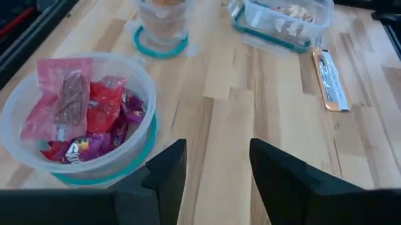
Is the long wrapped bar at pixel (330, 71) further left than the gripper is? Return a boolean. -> False
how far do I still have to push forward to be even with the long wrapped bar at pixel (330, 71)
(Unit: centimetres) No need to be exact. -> Around 31 centimetres to go.
